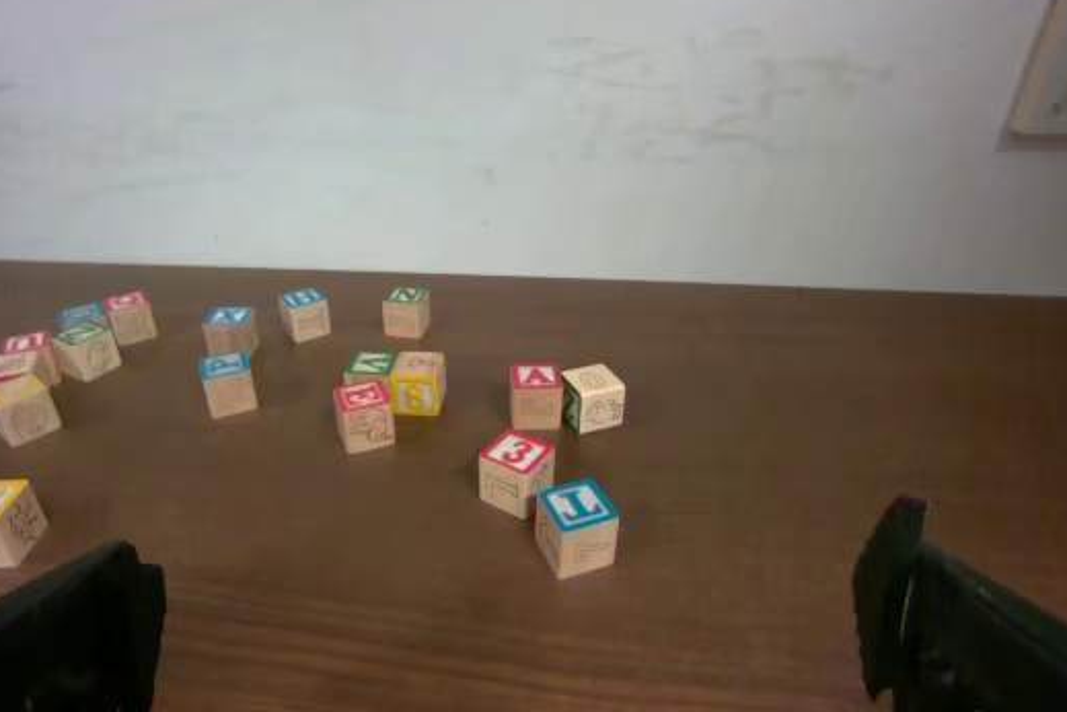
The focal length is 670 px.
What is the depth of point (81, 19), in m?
0.57
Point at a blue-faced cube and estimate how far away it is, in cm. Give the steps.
Pixel: (574, 507)
Endpoints: (565, 483), (589, 571)
Size in the image = sqrt((589 - 565)^2 + (571 - 483)^2) = 91 px
True size: about 4.2 cm
Distance from the camera = focal length * true size / size in the image = 670 * 4.2 / 91 = 30.9 cm
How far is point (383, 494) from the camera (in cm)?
37.1
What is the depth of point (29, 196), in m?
0.66
